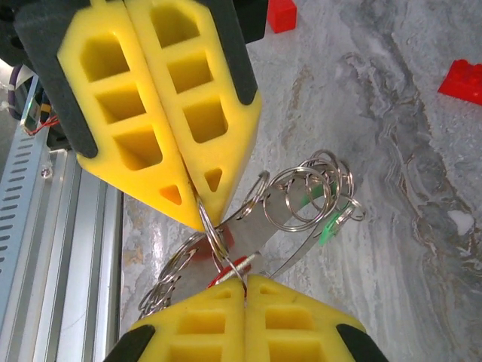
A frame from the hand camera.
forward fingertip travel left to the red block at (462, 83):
9.3 in
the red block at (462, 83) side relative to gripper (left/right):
Right
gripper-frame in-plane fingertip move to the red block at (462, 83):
Right 8.7 in, up 1.4 in
